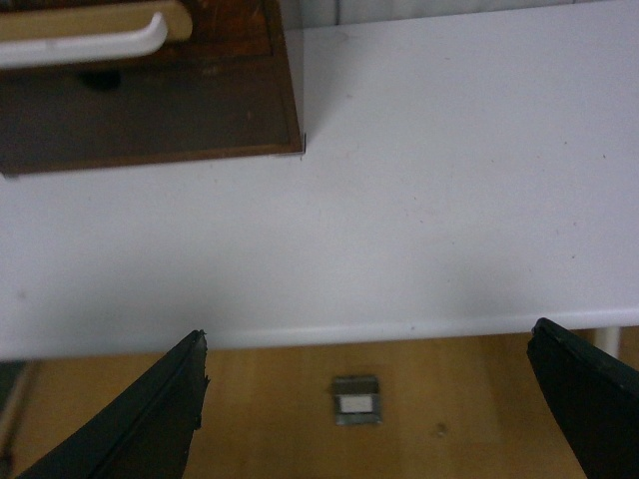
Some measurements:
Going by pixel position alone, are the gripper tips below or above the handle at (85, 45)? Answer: below
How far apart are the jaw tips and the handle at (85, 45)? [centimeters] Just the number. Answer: 31.6
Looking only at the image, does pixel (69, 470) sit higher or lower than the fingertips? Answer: lower
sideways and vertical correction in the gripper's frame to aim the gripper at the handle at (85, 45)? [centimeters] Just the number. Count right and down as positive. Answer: [-18.4, -5.1]
